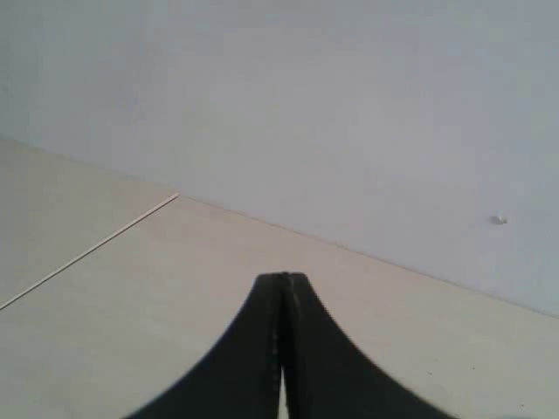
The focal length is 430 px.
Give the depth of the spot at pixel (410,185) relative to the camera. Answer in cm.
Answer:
~64.1 centimeters
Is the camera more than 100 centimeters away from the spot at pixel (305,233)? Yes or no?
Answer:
no
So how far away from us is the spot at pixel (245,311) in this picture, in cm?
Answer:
~9.2 centimeters
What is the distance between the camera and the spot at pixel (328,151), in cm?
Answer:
~66.0 centimeters
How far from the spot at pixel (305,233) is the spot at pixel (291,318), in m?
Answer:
~0.642 meters
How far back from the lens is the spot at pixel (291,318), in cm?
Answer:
~9.1 centimeters
